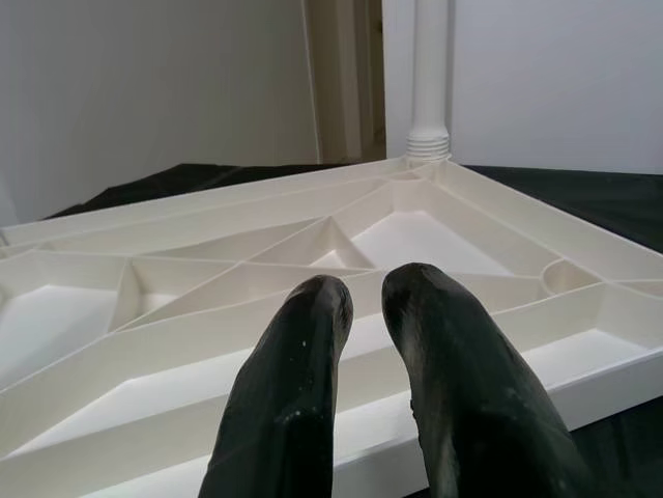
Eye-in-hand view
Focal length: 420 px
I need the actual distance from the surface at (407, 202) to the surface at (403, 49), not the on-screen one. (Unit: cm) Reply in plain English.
A string stretched from the surface at (407, 202) to the surface at (403, 49) would measure 23.9 centimetres.
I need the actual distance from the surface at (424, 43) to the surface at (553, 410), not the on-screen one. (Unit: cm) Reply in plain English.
A string stretched from the surface at (424, 43) to the surface at (553, 410) would measure 52.3 centimetres.
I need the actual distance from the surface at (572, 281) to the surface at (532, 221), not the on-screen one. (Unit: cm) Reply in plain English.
A string stretched from the surface at (572, 281) to the surface at (532, 221) would measure 7.5 centimetres.
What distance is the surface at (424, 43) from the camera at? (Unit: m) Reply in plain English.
The distance between the lens and the surface at (424, 43) is 0.505 metres.
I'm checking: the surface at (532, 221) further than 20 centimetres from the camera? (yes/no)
Yes.
